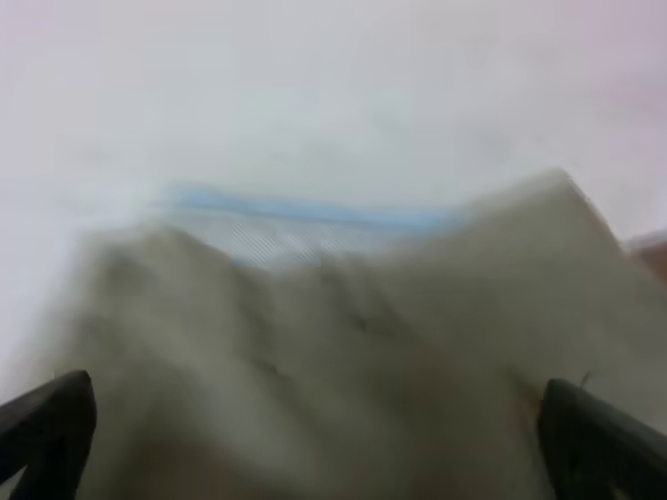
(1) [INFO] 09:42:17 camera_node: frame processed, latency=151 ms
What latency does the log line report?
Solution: 151 ms
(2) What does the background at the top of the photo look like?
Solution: A blurry, pale whitish surface
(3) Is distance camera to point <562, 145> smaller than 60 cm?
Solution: Yes.
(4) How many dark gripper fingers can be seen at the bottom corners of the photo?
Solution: Two
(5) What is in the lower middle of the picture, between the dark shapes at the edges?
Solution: It is a blurry, grey-brown rumpled thing that looks like fabric.
